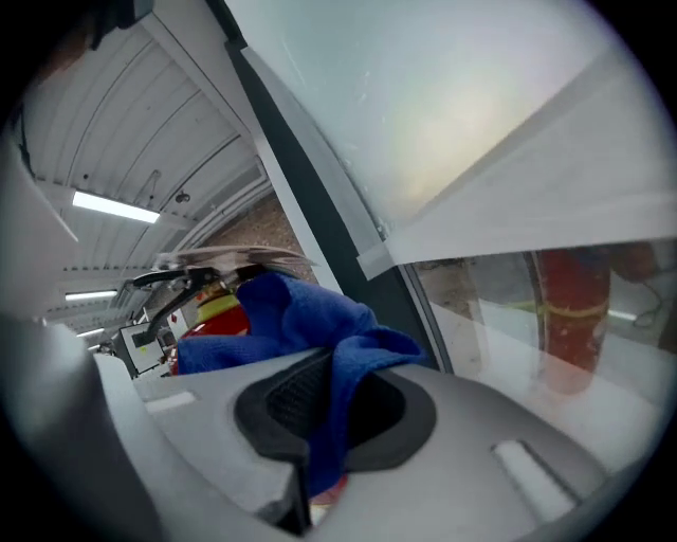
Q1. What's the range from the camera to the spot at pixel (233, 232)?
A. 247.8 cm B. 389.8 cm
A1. A. 247.8 cm

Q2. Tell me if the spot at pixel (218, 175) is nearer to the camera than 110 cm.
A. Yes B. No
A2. B. No

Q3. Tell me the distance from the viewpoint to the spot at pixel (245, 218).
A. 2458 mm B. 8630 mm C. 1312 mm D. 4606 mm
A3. A. 2458 mm

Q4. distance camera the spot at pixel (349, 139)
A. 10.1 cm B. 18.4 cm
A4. B. 18.4 cm

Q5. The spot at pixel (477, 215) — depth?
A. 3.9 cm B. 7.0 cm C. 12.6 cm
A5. B. 7.0 cm

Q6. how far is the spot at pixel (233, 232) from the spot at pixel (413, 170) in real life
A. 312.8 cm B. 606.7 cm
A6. A. 312.8 cm

